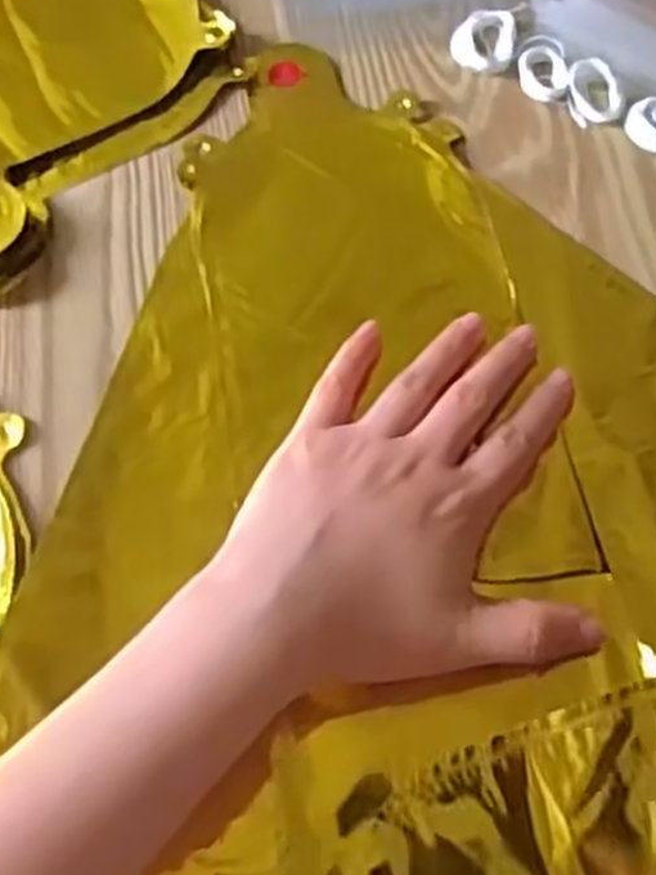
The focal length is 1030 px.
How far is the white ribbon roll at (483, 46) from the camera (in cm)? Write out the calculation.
Edge pixels: (449, 42), (517, 42)
Actual size ≈ 3.3 cm
Apparent size = 517 − 449 = 68 px
Distance = focal length × actual size ÷ apparent size = 1030 × 3.3 ÷ 68 = 50.0 cm
